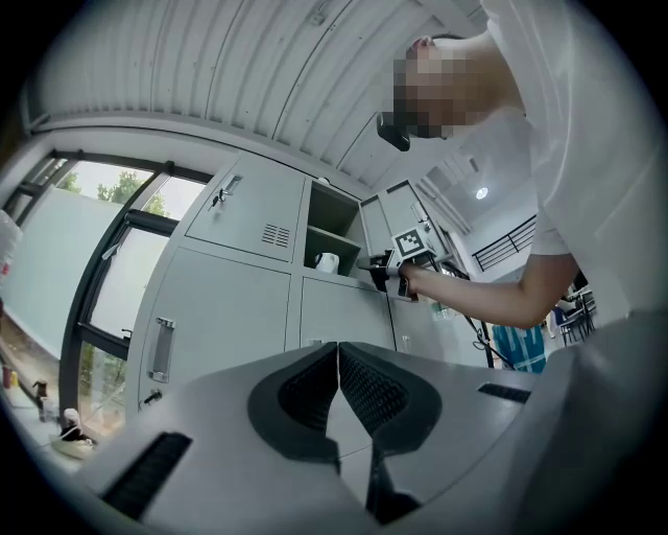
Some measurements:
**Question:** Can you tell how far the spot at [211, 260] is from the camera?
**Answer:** about 28.0 cm

